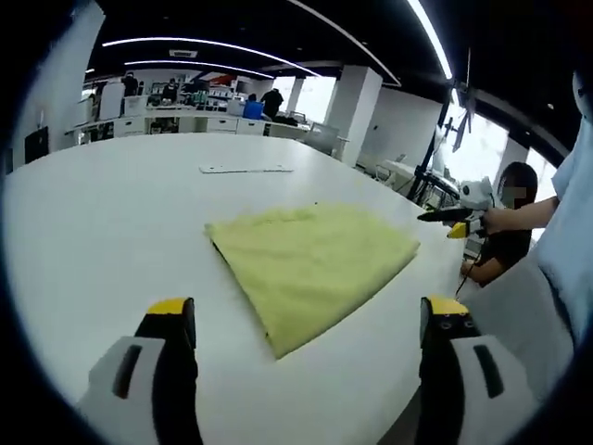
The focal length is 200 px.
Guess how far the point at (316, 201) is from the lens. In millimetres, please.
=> About 467 mm
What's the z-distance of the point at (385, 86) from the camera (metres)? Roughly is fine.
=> About 4.28 m
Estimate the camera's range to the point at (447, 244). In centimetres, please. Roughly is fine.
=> About 48 cm
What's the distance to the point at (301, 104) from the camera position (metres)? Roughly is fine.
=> About 5.59 m
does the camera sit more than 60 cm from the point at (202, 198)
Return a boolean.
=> False
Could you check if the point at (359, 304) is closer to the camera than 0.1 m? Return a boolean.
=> False
